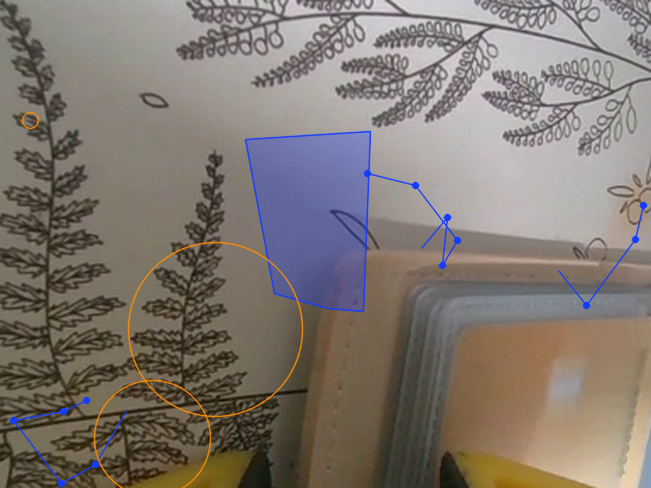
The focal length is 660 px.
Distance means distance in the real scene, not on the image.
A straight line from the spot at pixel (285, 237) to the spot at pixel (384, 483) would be 38 millimeters long.
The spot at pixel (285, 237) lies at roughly 91 millimeters from the camera.
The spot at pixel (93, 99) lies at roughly 76 millimeters from the camera.
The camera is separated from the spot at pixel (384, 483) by 94 millimeters.
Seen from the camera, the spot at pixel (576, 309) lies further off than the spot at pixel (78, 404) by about 24 millimeters.
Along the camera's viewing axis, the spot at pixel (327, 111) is 91 millimeters out.
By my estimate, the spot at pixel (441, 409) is 94 millimeters from the camera.
